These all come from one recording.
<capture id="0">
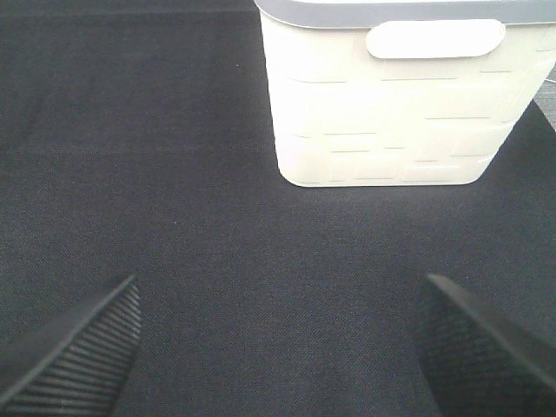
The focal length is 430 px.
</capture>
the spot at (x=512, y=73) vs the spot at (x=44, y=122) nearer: the spot at (x=512, y=73)
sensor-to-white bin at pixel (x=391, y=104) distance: 35.4 centimeters
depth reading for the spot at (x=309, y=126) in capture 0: 37.5 centimeters
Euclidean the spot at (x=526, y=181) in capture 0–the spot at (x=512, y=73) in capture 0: 18.5 centimeters
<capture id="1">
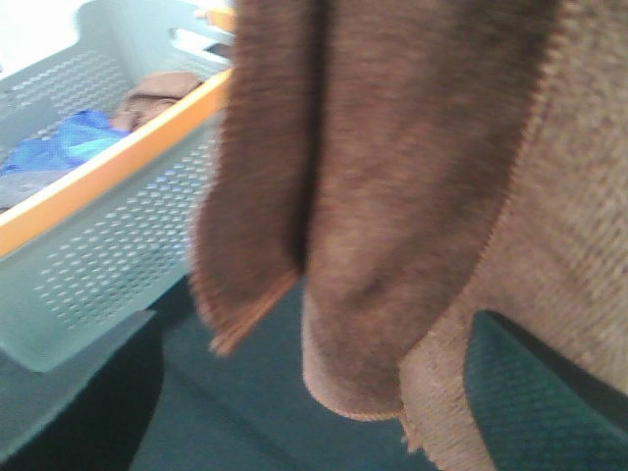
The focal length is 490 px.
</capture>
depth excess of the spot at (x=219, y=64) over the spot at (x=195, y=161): 11.6 centimeters
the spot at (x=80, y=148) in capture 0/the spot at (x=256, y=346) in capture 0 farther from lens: the spot at (x=80, y=148) in capture 0
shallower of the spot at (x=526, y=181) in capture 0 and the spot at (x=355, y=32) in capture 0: the spot at (x=355, y=32) in capture 0
